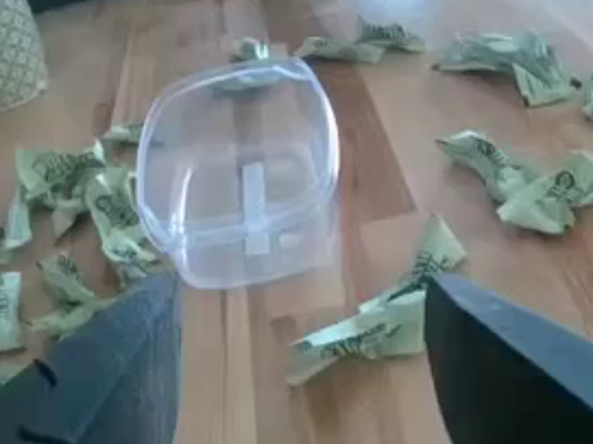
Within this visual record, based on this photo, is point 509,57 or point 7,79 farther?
point 7,79

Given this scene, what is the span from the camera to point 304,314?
311mm

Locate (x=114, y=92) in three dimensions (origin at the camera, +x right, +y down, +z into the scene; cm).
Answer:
(-13.6, -9.7, 51.2)

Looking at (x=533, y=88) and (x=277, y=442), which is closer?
(x=277, y=442)

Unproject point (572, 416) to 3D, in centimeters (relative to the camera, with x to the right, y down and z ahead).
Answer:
(2.6, 1.8, 7.0)

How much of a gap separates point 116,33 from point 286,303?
381mm

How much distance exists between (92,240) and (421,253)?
173 millimetres

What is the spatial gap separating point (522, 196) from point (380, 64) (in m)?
0.165

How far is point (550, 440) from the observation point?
0.245ft

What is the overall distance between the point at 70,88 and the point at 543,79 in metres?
0.342

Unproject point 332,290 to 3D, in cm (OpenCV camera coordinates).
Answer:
(1.5, 3.0, 31.8)

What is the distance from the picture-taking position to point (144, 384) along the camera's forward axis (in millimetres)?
81

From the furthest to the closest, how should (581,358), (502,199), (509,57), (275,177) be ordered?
(509,57) → (275,177) → (502,199) → (581,358)

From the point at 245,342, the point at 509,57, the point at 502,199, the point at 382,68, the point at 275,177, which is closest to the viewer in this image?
the point at 245,342

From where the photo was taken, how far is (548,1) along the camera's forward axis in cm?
48.9

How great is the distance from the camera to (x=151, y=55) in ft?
1.805

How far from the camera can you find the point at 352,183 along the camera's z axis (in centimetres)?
37.6

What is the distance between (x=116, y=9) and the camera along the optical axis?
2.116 feet

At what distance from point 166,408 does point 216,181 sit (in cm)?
30.9

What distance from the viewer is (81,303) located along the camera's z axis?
1.072 ft

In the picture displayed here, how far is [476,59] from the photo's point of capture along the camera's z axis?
1.423 feet

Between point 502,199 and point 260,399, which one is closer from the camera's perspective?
point 260,399
